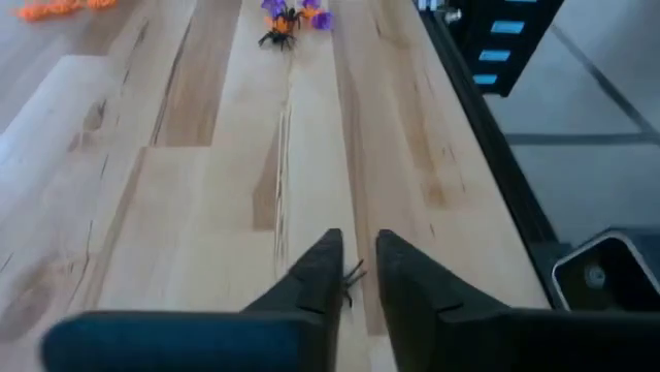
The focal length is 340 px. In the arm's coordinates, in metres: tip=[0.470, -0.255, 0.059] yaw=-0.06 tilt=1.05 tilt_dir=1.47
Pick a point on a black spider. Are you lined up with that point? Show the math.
Black spider: pixel (352, 279)
Spot straight below the gripper: (344, 316)
Offset right in the image ≈ 0.004 m
Offset up in the image ≈ 0.018 m
Image right, in the arm's axes = (cos(yaw), sin(yaw)) = (cos(-0.06), sin(-0.06)) = (0.998, -0.060)
Image up, in the arm's axes = (-sin(yaw), cos(yaw)) = (0.060, 0.998)
Move = offset right × image right + offset up × image up = 0.004 × (0.998, -0.060) + 0.018 × (0.060, 0.998) = (0.005, 0.018) m
New position = tip + move = (0.470, -0.255) + (0.005, 0.018) = (0.475, -0.237) m
Length of the move = √(0.005² + 0.018²) = 0.019 m
Lined up (within 0.02 m)? 0.019 < 0.02, so yes
